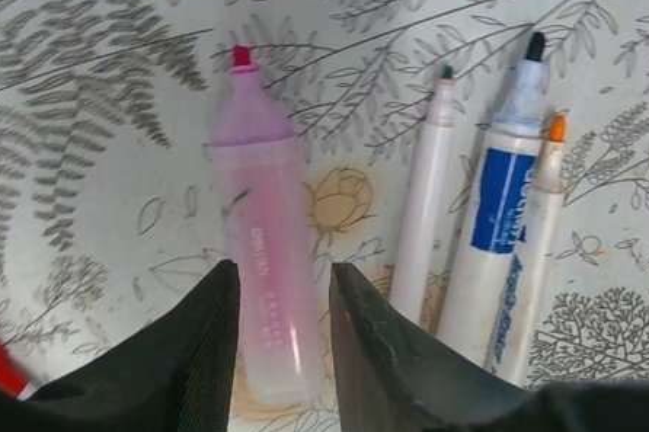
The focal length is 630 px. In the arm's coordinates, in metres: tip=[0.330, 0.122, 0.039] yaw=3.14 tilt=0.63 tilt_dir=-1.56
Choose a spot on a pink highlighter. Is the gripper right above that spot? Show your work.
Pink highlighter: pixel (258, 163)
Going straight down, the gripper lands at: (286, 248)
Error right in the picture: about -0.007 m
Error up in the picture: about 0.023 m
Picture right, in the arm's axes = (cos(yaw), sin(yaw)) = (cos(3.14), sin(3.14)) = (-1.000, 0.002)
Picture up, in the arm's axes = (-sin(yaw), cos(yaw)) = (-0.002, -1.000)
Move = error right * picture right + error up * picture up = -0.007 * (-1.000, 0.002) + 0.023 * (-0.002, -1.000) = (0.007, -0.023) m
New position = tip + move = (0.330, 0.122) + (0.007, -0.023) = (0.337, 0.099) m
Length of the move = sqrt(0.007^2 + (-0.023)^2) = 0.024 m
Lined up (within 0.02 m)? 0.024 >= 0.02, so no
